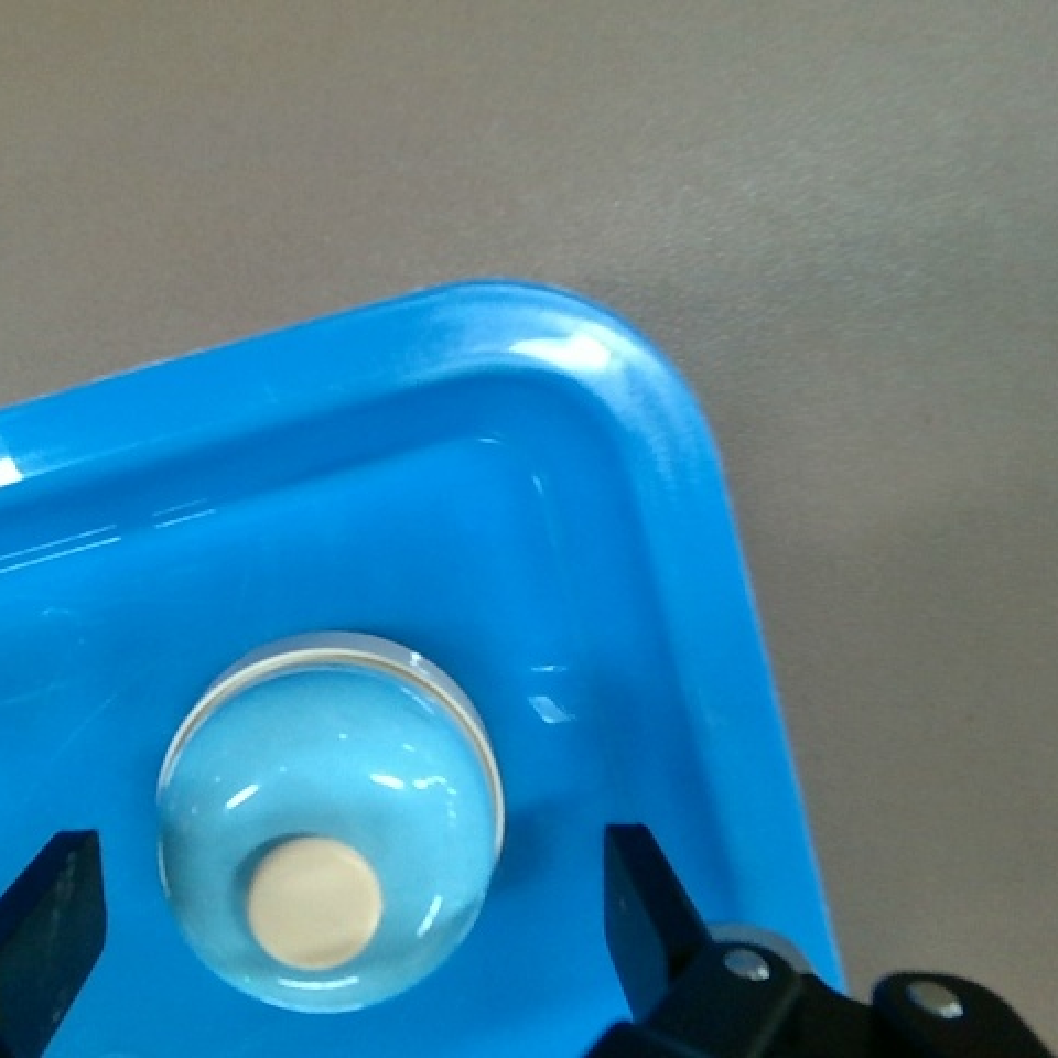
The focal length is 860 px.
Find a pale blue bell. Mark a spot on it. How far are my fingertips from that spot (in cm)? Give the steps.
Where the fingertips would meet: at (352, 843), depth ≈ 16.4 cm
Pale blue bell: at (331, 851), depth ≈ 12.4 cm
Ahead = object depth − fingertip depth = 12.4 − 16.4 = -4.0 cm
Right of the fingertips ≈ 0.0 cm
Down from the fingertips ≈ -1.3 cm
Straight-line distance = √(ahead² + right² + down²) = √((-4.0)² + 0.0² + (-1.3)²) = 4.2 cm
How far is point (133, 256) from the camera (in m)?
0.159
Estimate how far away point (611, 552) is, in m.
0.145
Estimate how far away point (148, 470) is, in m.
0.136
